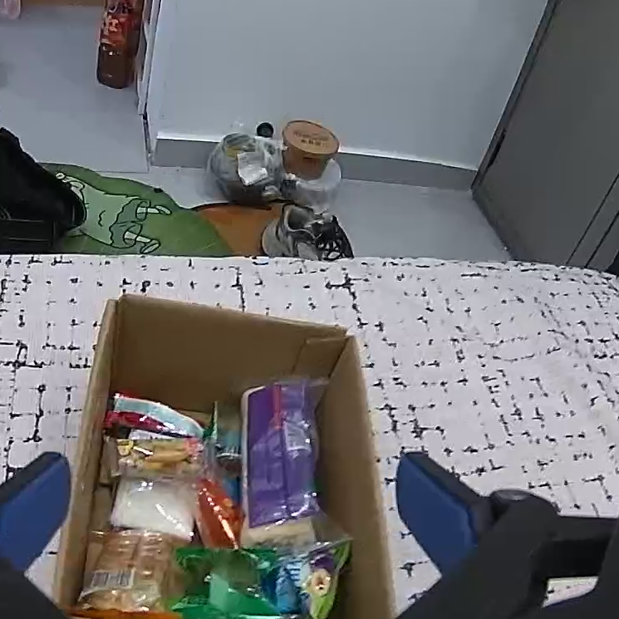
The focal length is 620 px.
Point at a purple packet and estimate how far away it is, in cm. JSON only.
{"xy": [281, 504], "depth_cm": 33.1}
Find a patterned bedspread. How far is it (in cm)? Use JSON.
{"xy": [548, 380], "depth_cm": 51.2}
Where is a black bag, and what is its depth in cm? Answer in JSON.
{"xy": [13, 208], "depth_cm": 107.7}
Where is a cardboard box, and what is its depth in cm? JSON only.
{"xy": [189, 357], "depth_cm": 40.6}
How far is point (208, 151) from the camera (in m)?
1.49
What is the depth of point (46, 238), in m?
1.10
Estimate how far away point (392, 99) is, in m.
1.50
